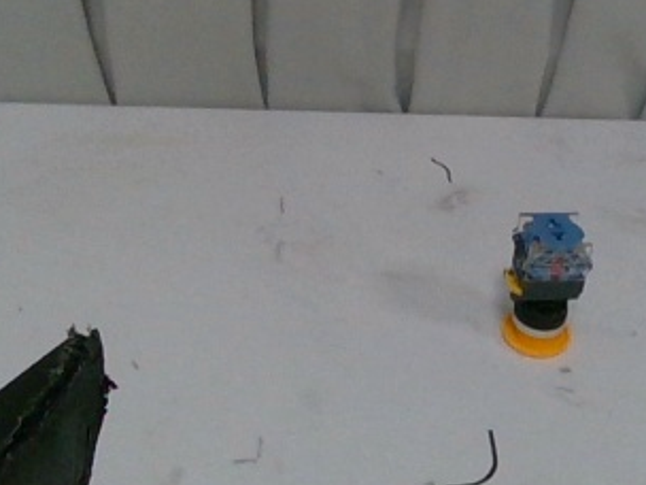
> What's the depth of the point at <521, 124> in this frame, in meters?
0.685 meters
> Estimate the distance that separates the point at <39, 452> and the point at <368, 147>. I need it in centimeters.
57.9 centimeters
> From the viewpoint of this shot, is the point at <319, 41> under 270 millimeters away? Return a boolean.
false
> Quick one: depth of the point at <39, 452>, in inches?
3.4 inches
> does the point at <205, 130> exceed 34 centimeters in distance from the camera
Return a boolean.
true
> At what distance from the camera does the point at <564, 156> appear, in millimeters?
645 millimeters
